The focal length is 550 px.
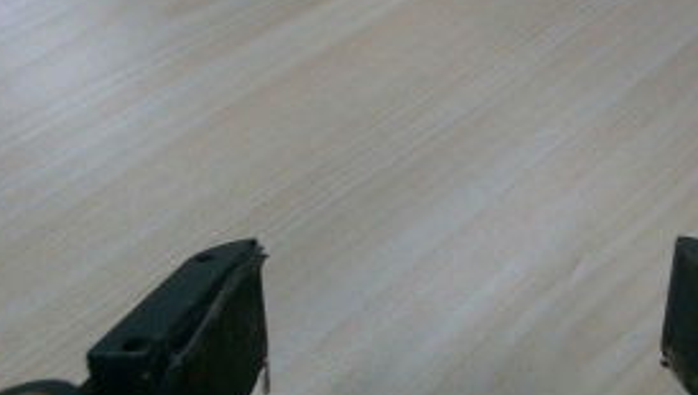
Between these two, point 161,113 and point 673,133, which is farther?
point 161,113

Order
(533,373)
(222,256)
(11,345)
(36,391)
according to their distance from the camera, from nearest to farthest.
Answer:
1. (36,391)
2. (222,256)
3. (533,373)
4. (11,345)

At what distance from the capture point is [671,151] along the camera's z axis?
0.495 feet

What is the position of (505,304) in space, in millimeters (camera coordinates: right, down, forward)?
(39, 27, 132)

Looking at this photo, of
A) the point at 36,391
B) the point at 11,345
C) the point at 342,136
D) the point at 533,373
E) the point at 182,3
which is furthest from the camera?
the point at 182,3

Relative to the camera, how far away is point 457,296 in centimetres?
13.5

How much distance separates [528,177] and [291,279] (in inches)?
2.80

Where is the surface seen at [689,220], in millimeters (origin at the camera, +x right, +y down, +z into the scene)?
(92, 6, 138)

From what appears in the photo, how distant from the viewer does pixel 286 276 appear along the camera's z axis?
0.472 ft

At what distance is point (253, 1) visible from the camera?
0.682 ft

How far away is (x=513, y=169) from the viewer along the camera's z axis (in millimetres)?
154

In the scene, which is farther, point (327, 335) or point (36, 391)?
point (327, 335)

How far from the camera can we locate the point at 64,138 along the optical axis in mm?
180

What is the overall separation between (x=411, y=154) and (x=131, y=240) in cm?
8.0

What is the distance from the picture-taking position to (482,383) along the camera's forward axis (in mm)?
122

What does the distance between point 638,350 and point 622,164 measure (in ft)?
0.182

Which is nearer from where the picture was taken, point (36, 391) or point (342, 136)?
point (36, 391)

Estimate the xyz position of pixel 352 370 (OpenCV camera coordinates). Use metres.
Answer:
(0.001, 0.041, 0.128)

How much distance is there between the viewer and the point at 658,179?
0.146m

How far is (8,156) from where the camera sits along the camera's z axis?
17.8 cm

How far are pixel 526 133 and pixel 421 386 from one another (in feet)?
0.266

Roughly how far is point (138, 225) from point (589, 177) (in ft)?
0.412
